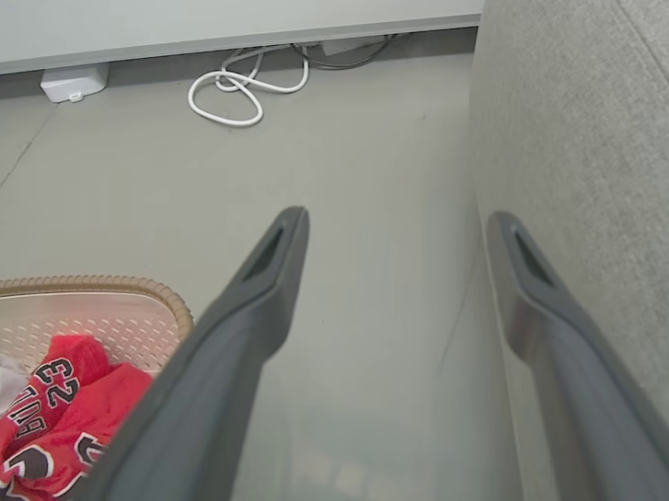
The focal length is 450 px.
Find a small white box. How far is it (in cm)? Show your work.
Location: (74, 82)
Endpoints: (42, 89), (106, 79)
Size in the image = sqrt((106 - 42)**2 + (89 - 79)**2) = 65 px
Physical size ~ 9.9 cm
Distance from the camera = focal length * physical size / size in the image = 450 * 9.9 / 65 = 68.5 cm
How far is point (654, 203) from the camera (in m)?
0.147
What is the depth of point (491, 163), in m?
0.309
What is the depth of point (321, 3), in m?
0.641
